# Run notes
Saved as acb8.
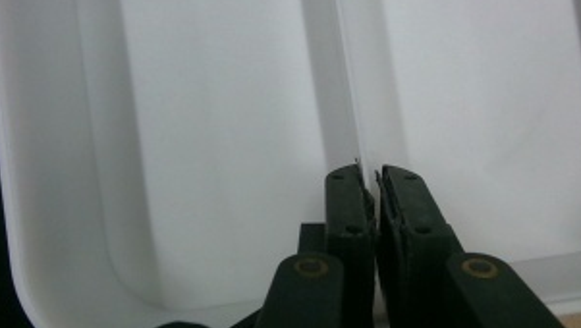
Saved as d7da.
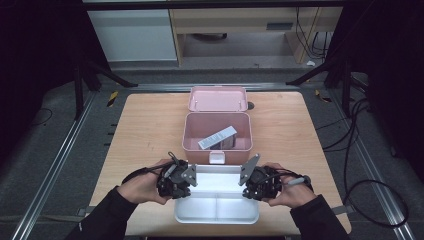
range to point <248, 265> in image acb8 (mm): 165
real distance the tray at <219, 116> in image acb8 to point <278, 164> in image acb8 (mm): 32
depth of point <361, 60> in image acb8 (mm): 158
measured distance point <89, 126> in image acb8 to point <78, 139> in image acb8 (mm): 10
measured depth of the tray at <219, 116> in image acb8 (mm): 172
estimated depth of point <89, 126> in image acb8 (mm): 180
